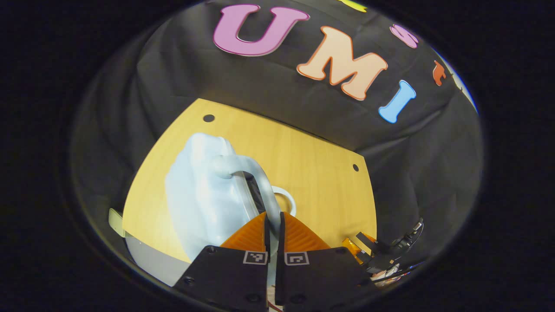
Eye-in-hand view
Prompt: What depth does the camera see point x=314, y=116 at? [inches] Leave out the unit.
Response: 23.1

Prompt: What depth does the camera see point x=183, y=134 at? [inches] Leave out the unit.
Response: 17.5

Prompt: What depth does the camera see point x=390, y=197 at? [inches] Leave out the unit.
Response: 27.9

Prompt: What depth does the camera see point x=342, y=64 at? [inches] Leave out the unit.
Response: 13.4

Prompt: What depth does the camera see point x=327, y=64 at? [inches] Leave out the unit.
Response: 14.0

